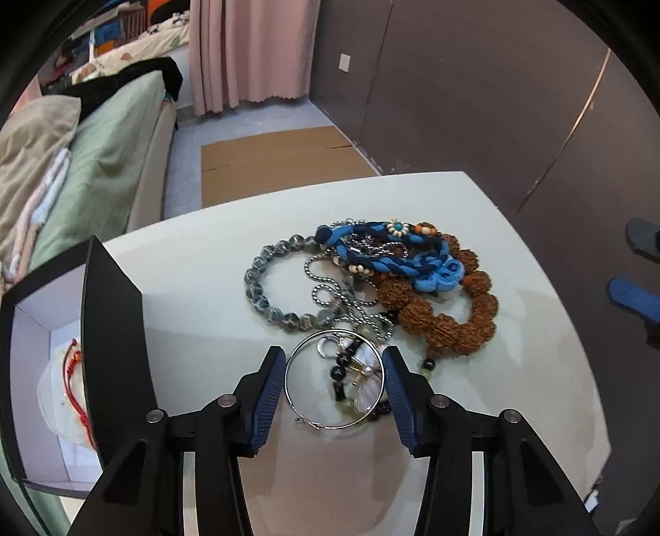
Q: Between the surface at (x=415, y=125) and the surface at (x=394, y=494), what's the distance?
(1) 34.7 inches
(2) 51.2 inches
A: 1
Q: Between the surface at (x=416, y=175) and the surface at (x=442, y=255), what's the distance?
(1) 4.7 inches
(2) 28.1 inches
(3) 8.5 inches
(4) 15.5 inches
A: 1
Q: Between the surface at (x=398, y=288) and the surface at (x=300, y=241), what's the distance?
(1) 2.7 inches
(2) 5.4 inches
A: 1
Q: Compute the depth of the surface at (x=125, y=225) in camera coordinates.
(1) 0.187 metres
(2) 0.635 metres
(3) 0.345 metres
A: 3
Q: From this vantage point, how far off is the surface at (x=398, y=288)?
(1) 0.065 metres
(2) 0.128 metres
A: 2
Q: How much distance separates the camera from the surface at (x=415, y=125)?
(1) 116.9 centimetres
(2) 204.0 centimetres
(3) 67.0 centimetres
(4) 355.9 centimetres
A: 3
